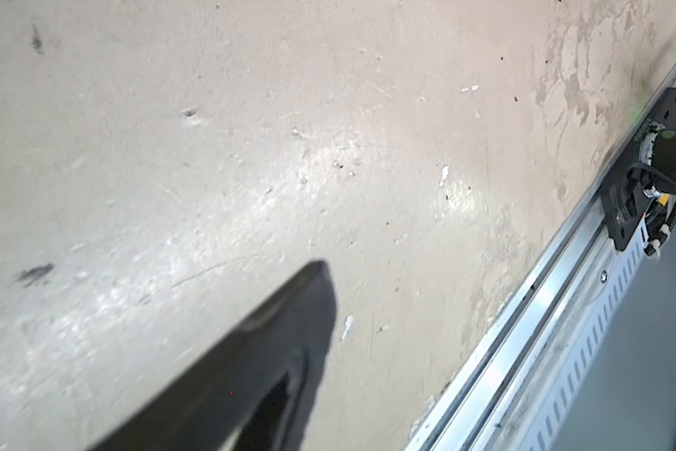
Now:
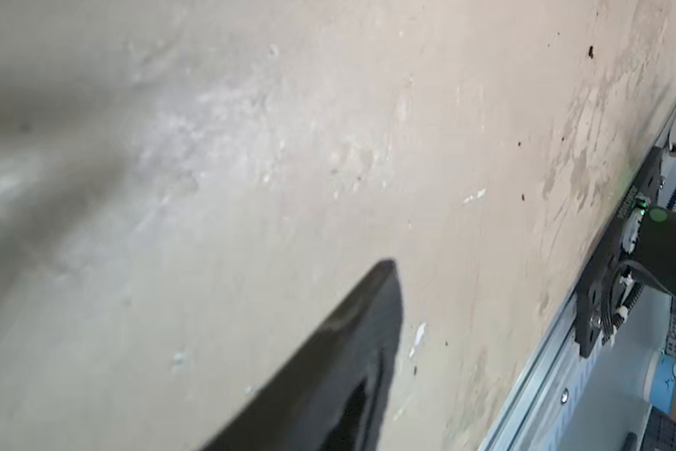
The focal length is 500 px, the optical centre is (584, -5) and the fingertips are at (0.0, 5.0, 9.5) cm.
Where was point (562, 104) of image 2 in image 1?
[539, 34]
